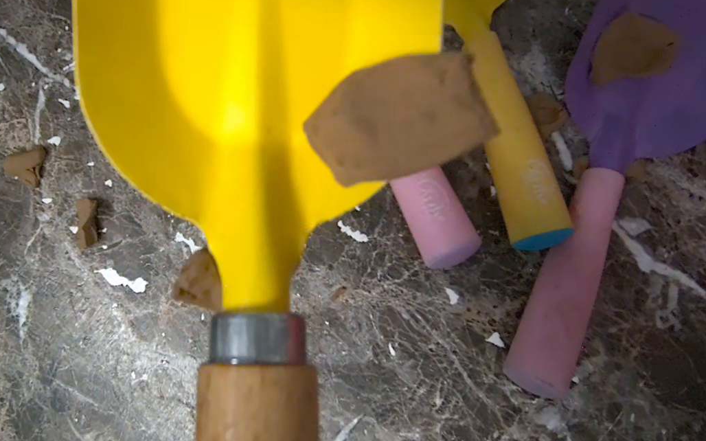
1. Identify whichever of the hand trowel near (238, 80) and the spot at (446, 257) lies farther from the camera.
the spot at (446, 257)
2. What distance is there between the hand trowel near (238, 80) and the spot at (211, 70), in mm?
6mm
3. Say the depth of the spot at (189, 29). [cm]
8.4cm
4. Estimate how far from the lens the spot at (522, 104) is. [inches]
9.5in
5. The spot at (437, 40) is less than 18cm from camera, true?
yes
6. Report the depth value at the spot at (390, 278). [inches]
10.0in
